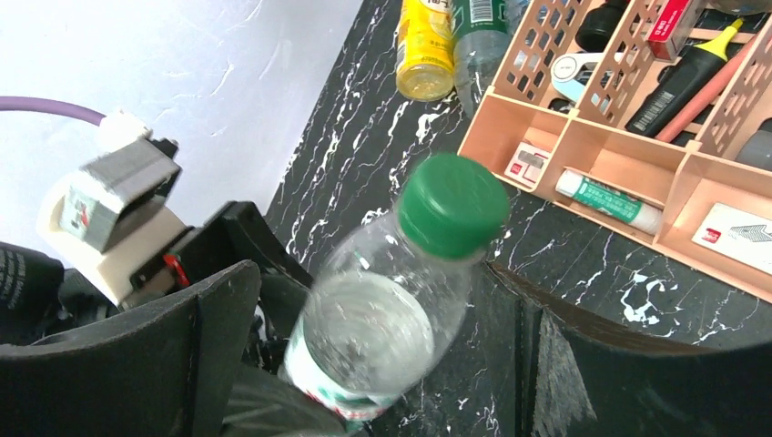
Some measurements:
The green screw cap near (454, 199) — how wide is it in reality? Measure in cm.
2.9 cm
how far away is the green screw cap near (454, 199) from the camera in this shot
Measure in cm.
10.8 cm
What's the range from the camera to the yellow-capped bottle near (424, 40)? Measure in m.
0.444 m
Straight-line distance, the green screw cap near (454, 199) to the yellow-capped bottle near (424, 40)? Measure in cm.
39.1 cm
